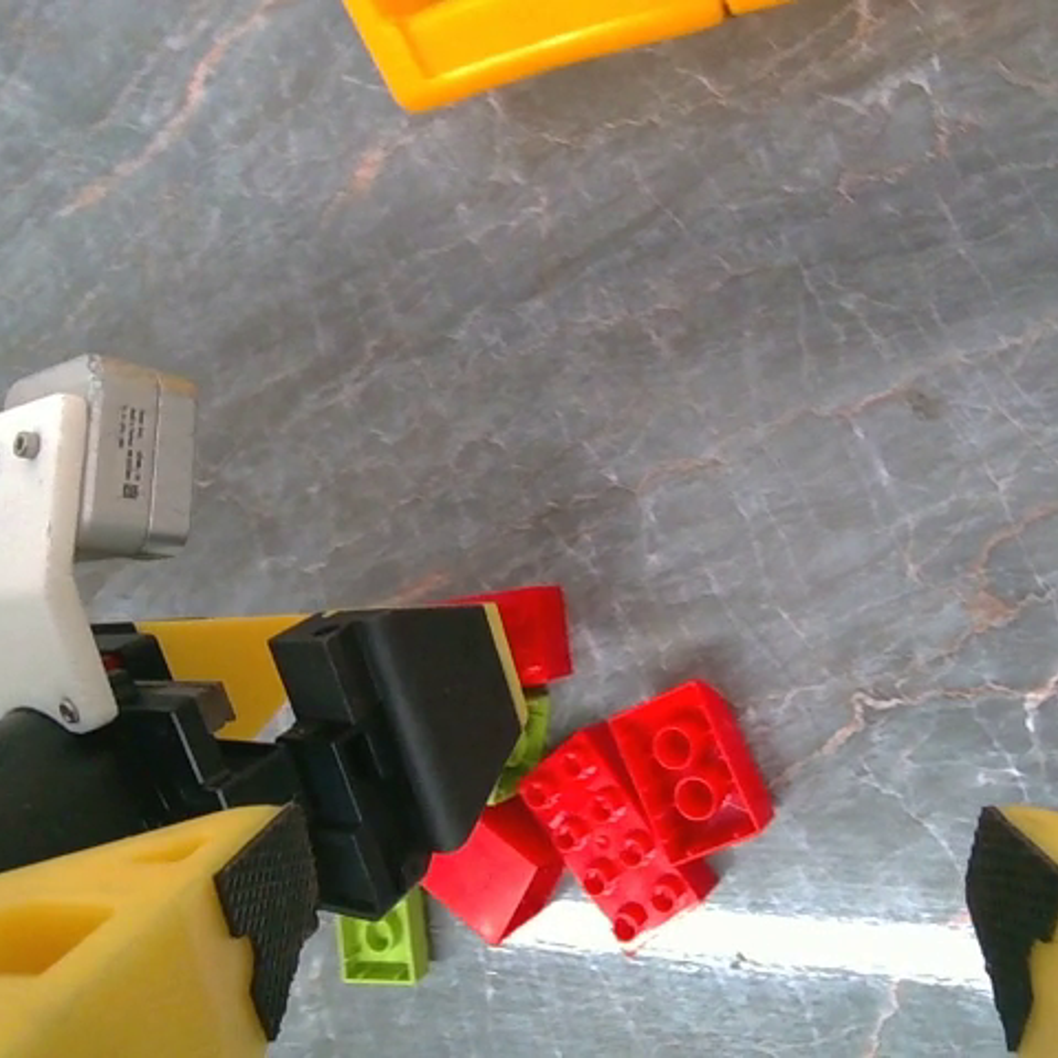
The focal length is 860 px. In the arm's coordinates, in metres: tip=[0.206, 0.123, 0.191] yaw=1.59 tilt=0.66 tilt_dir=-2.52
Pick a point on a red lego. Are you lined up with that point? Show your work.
Red lego: pixel (697, 781)
Spot straight below the gripper: (879, 680)
Offset right in the picture ~ -0.052 m
Offset up in the picture ~ -0.031 m
Picture right, in the arm's axes = (cos(yaw), sin(yaw)) = (cos(1.59), sin(1.59)) = (-0.019, 1.000)
Picture up, in the arm's axes = (-sin(yaw), cos(yaw)) = (-1.000, -0.019)
Move = offset right * picture right + offset up * picture up = -0.052 * (-0.019, 1.000) + (-0.031) * (-1.000, -0.019) = (0.032, -0.051) m
Target = tip + move = (0.206, 0.123) + (0.032, -0.051) = (0.238, 0.072) m
Distance to move = sqrt(0.032**2 + (-0.051)**2) = 0.060 m
Lined up (within 0.02 m)? 0.060 >= 0.02, so no
